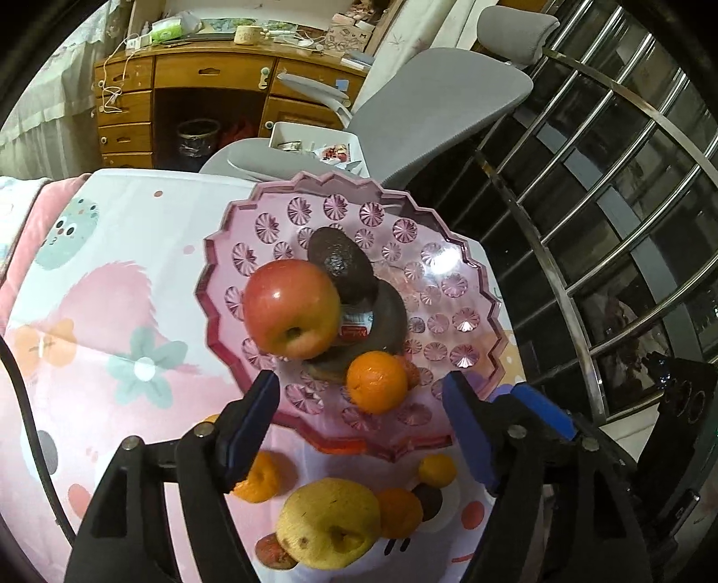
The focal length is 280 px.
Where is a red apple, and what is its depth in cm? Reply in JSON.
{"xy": [292, 308], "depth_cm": 16.0}
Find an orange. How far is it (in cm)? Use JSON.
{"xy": [377, 387], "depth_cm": 17.4}
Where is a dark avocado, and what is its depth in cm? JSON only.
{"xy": [332, 251], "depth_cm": 23.7}
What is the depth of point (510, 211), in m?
0.51
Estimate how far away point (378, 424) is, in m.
0.18
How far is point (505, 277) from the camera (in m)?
0.53
